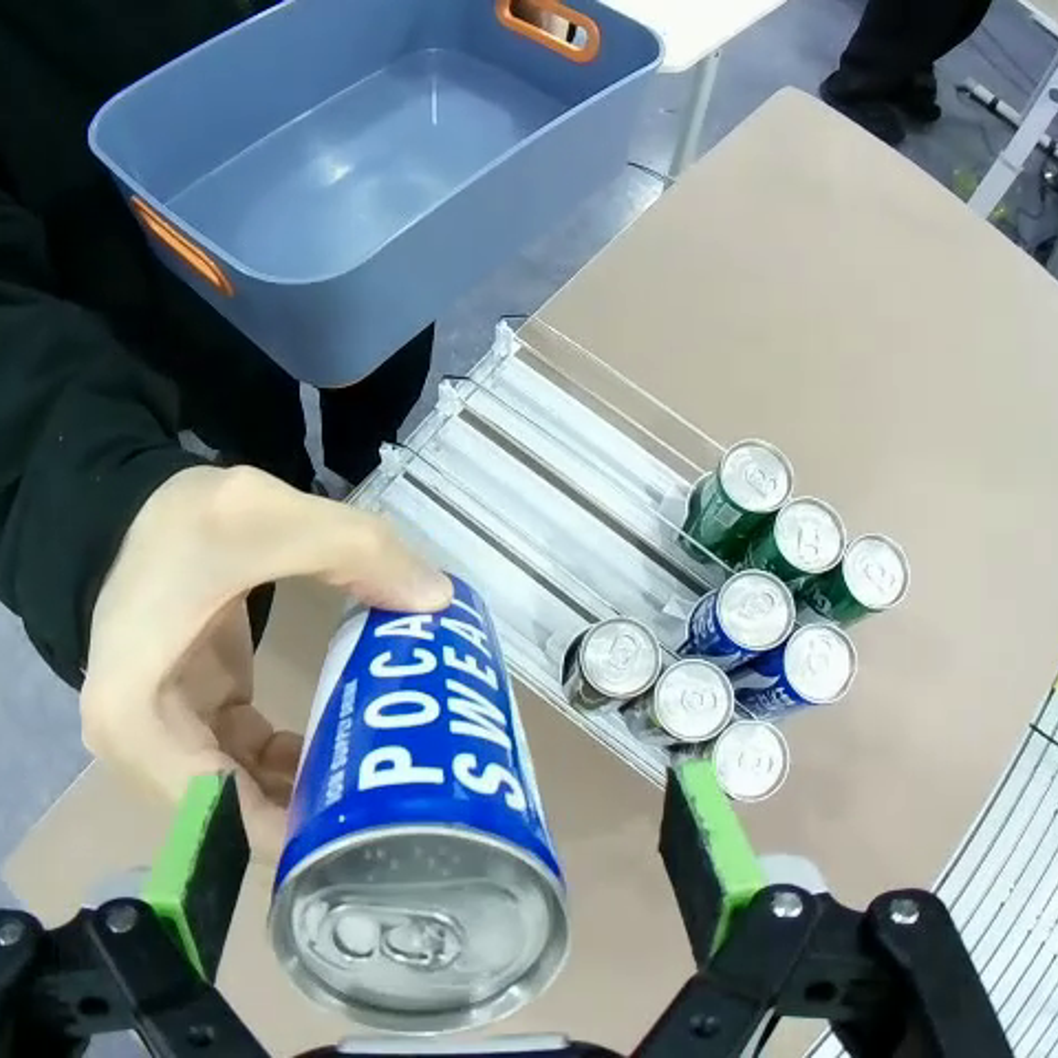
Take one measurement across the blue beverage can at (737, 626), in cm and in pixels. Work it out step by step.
True size ≈ 4.7 cm
Edge pixels: (719, 589), (753, 656)
Size in the image = √((753 - 719)² + (656 - 589)²) = 75 px
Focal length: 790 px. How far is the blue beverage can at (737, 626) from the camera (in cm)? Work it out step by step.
Depth = focal length × true size / size in the image = 790 × 4.7 / 75 = 49.5 cm
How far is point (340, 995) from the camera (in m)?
0.13
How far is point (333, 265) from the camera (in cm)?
42.7
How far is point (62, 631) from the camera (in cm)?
23.9
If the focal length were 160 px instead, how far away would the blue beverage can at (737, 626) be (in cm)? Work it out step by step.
Depth = focal length × true size / size in the image = 160 × 4.7 / 75 = 10.0 cm
